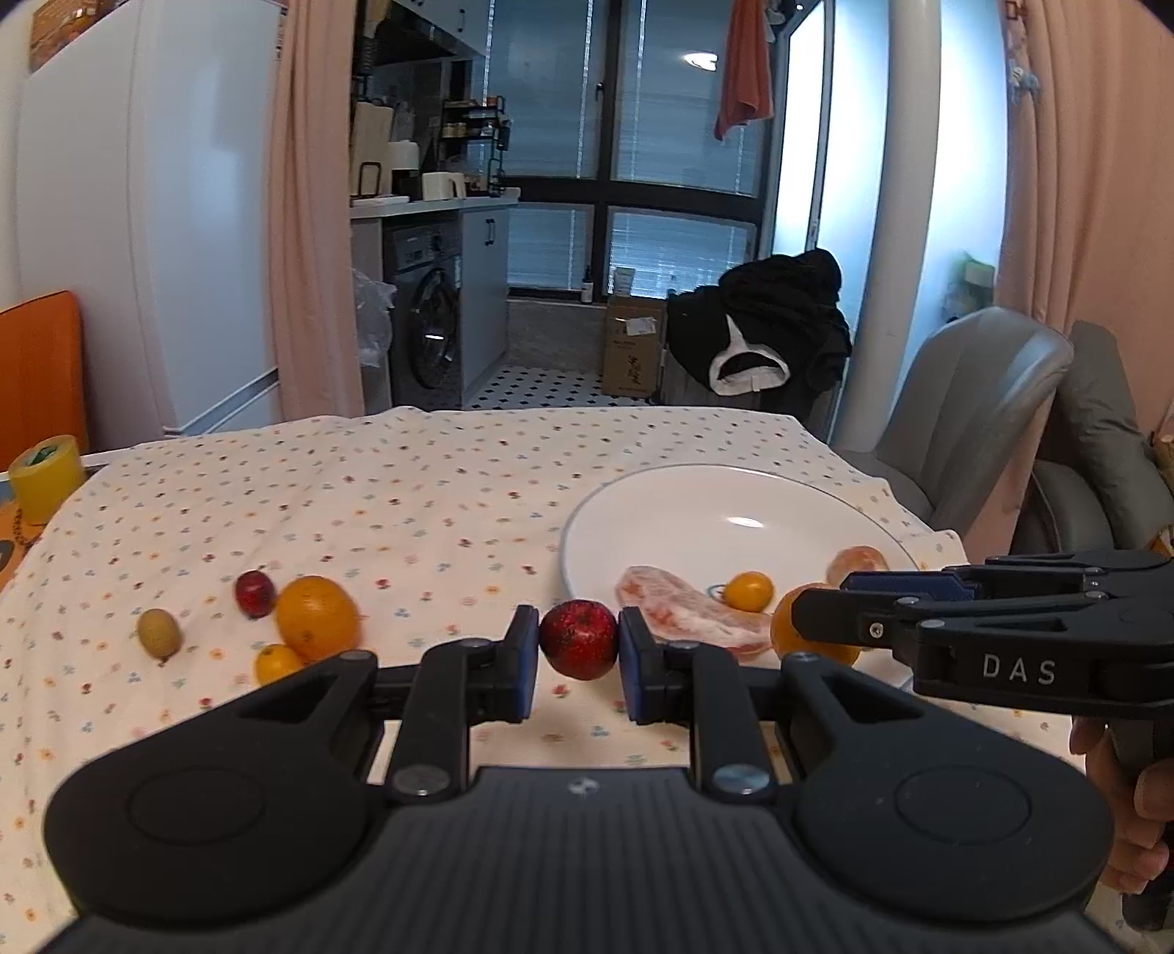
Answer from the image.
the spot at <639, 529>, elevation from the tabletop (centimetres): 2.1
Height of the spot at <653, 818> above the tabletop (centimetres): 14.7
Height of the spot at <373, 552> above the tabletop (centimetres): 0.0
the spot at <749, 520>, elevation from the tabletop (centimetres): 1.7
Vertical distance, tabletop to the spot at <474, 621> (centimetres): 0.0
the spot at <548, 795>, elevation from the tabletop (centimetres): 14.5
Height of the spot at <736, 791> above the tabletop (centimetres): 14.6
